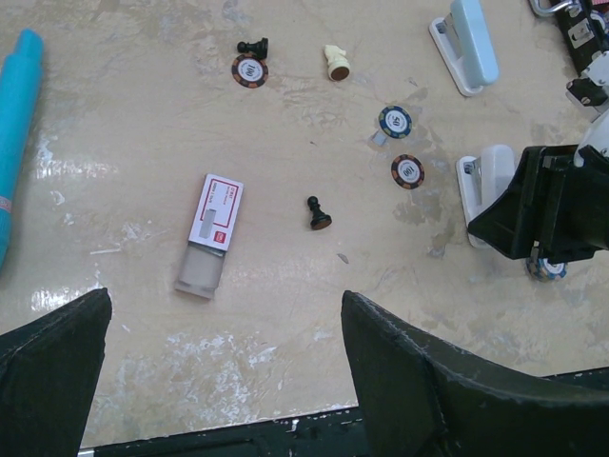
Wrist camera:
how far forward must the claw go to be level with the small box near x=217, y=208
approximately 18.7 centimeters
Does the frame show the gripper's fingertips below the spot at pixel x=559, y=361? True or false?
false
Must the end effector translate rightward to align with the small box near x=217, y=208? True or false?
false
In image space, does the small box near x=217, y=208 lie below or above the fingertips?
above
